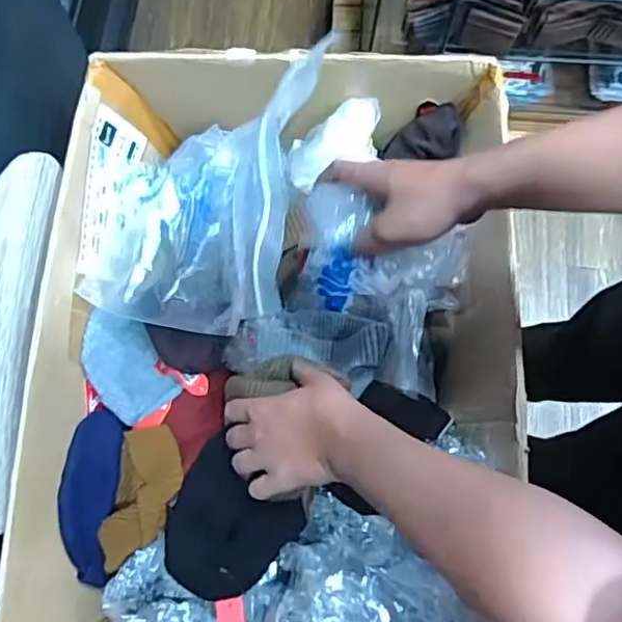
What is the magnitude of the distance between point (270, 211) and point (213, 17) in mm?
1517

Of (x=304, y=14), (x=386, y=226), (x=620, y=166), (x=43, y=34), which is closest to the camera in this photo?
(x=620, y=166)

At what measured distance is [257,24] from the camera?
1613 mm

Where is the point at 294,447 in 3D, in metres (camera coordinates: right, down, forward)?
(-0.016, 0.125, 0.567)

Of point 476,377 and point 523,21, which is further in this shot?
point 523,21

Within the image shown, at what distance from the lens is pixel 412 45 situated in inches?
47.92

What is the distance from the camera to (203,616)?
2.261 feet

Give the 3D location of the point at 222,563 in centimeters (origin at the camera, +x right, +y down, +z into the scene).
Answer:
(-9.4, 26.8, 65.7)

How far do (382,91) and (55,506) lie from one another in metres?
0.631

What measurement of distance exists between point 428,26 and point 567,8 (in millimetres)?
259

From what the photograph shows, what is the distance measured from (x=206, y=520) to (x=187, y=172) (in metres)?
0.416

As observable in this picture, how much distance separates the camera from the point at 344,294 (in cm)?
75.4

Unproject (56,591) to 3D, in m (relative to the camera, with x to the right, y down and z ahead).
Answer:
(-0.278, 0.306, 0.669)

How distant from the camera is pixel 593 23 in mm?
1188

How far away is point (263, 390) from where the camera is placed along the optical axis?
0.670 metres

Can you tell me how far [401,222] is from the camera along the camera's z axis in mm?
507

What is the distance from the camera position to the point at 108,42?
1674 mm

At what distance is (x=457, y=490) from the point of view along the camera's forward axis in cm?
46.2

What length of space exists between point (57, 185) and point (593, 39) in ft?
3.609

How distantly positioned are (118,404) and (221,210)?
0.883ft

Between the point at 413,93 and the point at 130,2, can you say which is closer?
the point at 413,93

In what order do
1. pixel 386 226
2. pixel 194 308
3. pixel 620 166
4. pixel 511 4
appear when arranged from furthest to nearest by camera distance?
pixel 511 4, pixel 194 308, pixel 386 226, pixel 620 166

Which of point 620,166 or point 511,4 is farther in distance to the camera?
point 511,4
